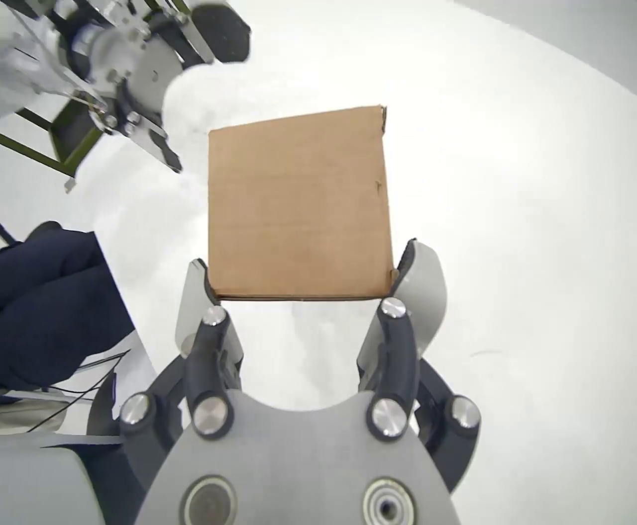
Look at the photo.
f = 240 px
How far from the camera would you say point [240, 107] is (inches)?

13.3 in

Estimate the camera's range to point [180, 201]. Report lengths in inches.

13.3 in

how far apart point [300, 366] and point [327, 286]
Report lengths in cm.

18.0 cm

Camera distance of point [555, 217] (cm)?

19.5 cm

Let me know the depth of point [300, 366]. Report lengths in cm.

24.3 cm

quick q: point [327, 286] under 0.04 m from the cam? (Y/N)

N

